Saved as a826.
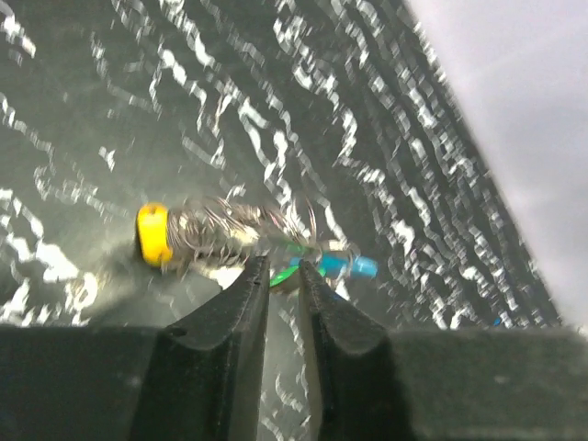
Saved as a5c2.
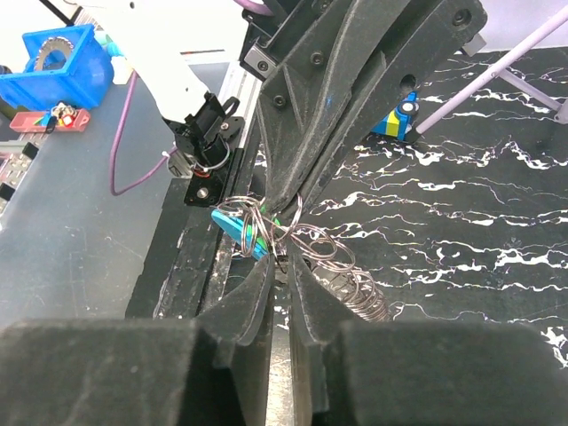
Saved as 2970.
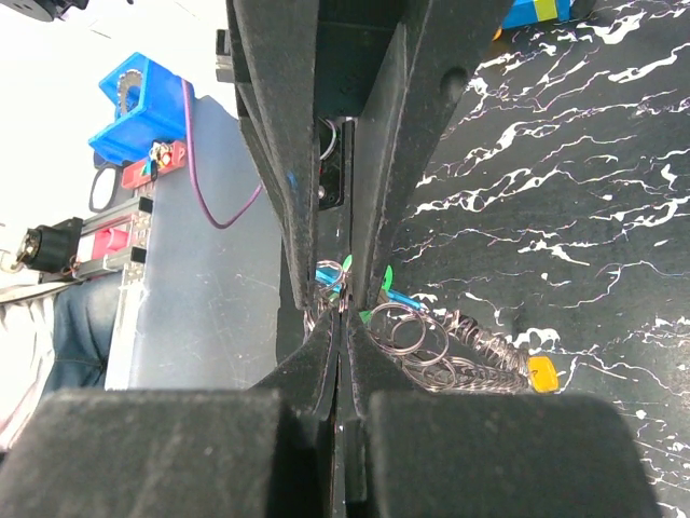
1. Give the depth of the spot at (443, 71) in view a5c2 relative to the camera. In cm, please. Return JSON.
{"value_cm": 62.4}
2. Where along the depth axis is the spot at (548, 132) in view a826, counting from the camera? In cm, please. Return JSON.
{"value_cm": 52.8}
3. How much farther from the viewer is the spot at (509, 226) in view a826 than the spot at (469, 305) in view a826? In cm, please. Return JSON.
{"value_cm": 10.2}
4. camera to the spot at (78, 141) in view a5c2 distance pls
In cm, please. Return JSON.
{"value_cm": 76.9}
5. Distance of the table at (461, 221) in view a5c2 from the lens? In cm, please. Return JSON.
{"value_cm": 49.2}
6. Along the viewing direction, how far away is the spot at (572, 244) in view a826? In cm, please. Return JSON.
{"value_cm": 58.1}
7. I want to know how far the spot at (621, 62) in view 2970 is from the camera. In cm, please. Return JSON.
{"value_cm": 40.6}
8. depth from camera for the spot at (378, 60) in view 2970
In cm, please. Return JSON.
{"value_cm": 13.7}
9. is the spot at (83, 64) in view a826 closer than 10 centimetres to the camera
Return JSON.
{"value": false}
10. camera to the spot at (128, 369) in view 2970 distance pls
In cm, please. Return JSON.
{"value_cm": 79.8}
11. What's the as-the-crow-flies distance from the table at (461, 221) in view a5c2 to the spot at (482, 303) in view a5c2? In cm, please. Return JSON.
{"value_cm": 11.7}
